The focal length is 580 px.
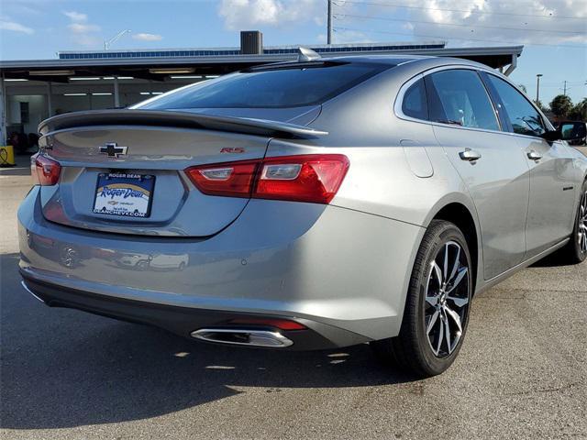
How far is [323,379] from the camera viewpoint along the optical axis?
3094 mm

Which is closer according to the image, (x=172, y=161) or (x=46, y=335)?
(x=172, y=161)

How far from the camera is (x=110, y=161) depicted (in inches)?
105

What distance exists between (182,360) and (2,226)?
5.90 meters

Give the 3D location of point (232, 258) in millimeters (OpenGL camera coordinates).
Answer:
(-247, -158, -2340)

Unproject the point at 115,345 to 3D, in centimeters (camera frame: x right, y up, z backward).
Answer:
(-112, -79, -364)

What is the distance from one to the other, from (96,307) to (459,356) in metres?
2.06

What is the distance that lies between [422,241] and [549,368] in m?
1.11

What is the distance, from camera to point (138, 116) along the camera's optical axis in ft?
8.49

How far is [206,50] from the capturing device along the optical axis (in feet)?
98.5

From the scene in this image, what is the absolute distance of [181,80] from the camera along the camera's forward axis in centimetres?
3094

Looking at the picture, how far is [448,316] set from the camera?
125 inches

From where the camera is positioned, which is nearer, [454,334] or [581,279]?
[454,334]

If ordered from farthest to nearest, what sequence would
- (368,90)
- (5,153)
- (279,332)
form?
(5,153) > (368,90) > (279,332)

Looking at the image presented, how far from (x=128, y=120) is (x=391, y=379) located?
186cm

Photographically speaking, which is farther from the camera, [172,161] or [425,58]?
[425,58]

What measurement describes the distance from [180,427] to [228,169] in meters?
1.20

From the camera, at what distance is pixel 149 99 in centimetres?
381

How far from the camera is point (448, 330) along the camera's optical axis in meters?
3.15

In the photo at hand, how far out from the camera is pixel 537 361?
3287 millimetres

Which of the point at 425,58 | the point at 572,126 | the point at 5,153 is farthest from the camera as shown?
the point at 5,153

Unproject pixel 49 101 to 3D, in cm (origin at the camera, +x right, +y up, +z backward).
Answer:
(-1420, 690, -3359)

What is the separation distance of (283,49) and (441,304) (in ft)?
81.2
